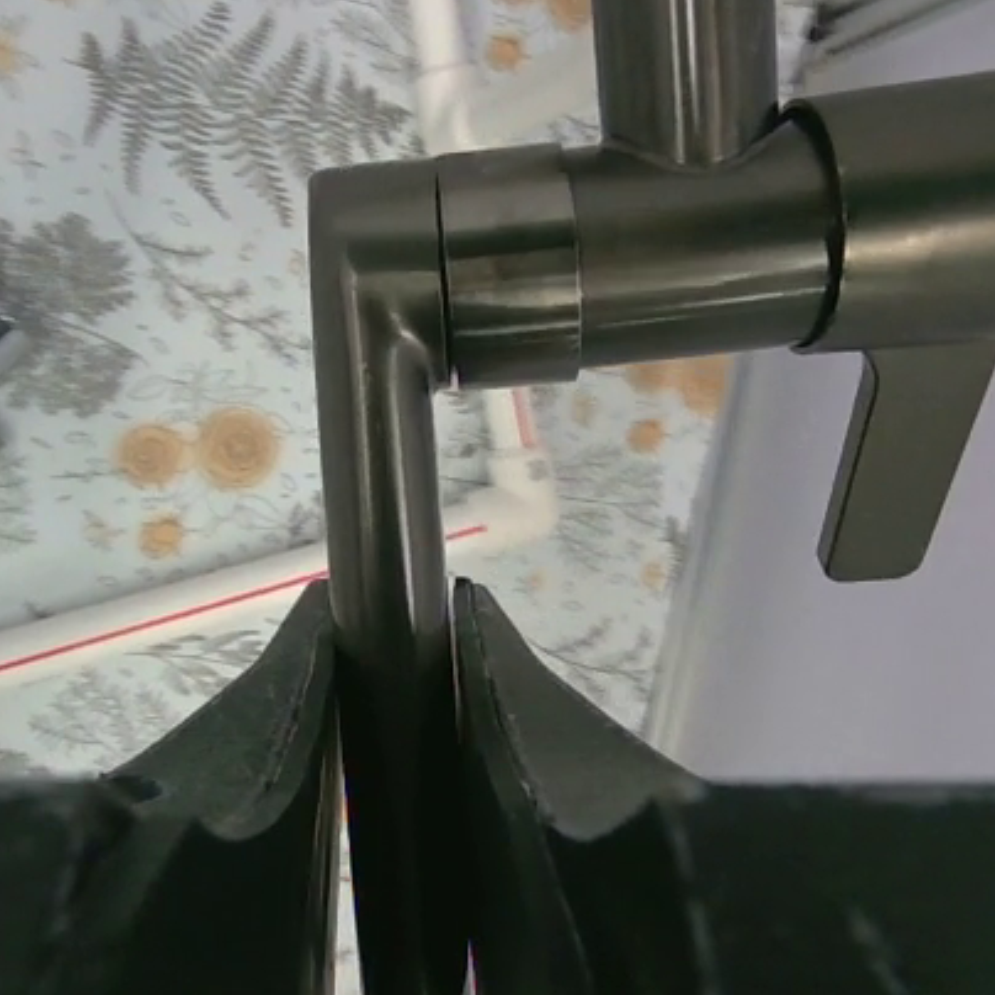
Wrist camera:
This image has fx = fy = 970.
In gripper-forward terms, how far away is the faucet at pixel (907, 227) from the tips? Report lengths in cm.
Approx. 0.9 cm.
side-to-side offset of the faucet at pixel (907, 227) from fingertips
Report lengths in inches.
2.3 in to the right.
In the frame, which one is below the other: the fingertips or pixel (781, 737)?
Pixel (781, 737).
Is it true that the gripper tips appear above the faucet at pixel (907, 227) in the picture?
No.
